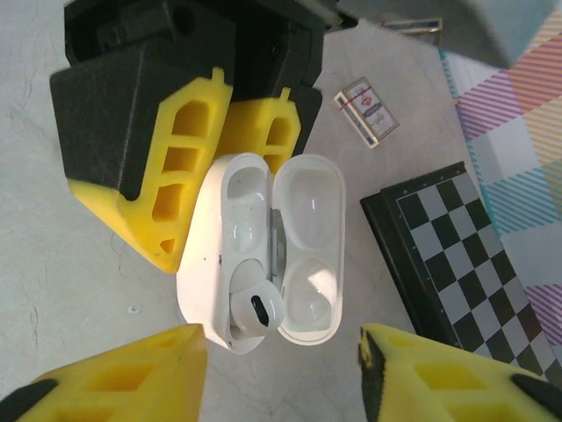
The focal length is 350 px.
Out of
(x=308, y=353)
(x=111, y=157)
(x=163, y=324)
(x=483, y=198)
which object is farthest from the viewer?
(x=483, y=198)

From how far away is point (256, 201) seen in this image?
10.6 centimetres

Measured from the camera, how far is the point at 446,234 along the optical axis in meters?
0.440

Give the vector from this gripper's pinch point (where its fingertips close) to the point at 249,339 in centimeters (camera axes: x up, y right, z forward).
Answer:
(-0.4, -1.0, 1.2)

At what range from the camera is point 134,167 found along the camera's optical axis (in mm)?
81

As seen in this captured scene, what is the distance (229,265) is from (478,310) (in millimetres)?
433

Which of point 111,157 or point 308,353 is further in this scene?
point 308,353

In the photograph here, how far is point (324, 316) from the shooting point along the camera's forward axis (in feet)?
0.362

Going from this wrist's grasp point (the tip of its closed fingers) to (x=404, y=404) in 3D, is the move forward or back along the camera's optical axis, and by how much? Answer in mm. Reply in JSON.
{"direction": "back", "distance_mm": 31}

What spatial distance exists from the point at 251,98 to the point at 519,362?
0.504 m

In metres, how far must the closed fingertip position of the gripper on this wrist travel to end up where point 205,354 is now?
0.021

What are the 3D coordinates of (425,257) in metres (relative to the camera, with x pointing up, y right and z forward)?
(-0.054, 0.178, 0.412)

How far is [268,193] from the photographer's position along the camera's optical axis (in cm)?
10.8

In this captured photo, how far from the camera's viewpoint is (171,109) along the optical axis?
0.079 metres

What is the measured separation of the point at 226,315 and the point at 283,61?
0.074 metres

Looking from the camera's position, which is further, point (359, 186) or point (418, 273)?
point (359, 186)

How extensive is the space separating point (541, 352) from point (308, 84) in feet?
1.751

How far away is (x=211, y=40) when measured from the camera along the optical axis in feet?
0.264

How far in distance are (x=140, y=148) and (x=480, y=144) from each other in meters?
0.661

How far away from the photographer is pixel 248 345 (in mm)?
105

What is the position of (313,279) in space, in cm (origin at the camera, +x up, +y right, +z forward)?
(-2.1, 1.2, 11.1)

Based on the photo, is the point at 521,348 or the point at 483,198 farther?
the point at 483,198

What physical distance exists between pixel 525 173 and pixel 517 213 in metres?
0.064

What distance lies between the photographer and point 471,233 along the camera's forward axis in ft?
1.520

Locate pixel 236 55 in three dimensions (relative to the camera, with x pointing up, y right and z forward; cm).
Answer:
(5.0, -1.3, 10.9)

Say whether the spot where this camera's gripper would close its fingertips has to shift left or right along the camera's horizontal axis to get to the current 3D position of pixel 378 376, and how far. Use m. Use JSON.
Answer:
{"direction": "right", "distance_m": 0.021}

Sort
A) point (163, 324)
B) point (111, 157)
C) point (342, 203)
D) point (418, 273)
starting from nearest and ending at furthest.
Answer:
point (111, 157), point (342, 203), point (163, 324), point (418, 273)
